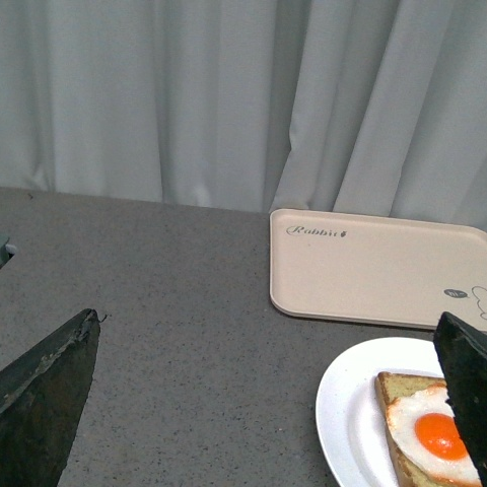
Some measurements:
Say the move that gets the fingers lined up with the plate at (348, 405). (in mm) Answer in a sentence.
Lining the jaws up with the plate at (348, 405) requires a translation of 107 mm right and 253 mm down.
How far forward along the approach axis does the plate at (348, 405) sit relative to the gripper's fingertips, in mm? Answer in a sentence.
In the gripper's forward direction, the gap from the tips to the plate at (348, 405) measures 179 mm.
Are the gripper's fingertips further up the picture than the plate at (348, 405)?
Yes.
